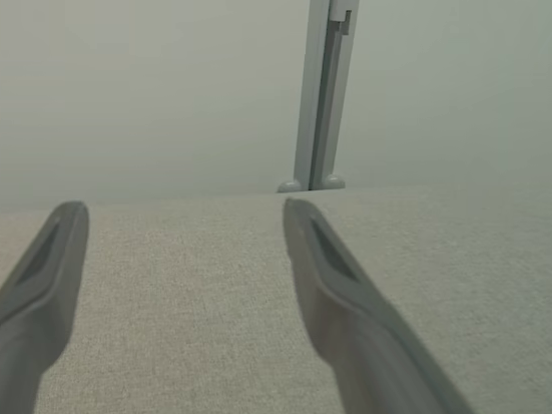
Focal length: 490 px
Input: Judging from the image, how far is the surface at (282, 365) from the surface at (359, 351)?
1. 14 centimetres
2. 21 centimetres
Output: 2
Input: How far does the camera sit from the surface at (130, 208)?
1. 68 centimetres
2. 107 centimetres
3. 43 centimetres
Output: 3
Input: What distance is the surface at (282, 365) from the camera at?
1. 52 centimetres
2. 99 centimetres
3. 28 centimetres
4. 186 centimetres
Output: 3
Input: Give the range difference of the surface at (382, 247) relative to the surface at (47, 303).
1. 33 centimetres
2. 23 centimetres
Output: 1
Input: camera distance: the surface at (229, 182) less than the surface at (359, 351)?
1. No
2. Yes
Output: 1
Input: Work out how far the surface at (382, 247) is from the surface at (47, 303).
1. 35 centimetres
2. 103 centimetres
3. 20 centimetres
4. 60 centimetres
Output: 1
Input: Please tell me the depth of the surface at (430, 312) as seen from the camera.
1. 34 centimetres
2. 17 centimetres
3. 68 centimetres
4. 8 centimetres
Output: 1
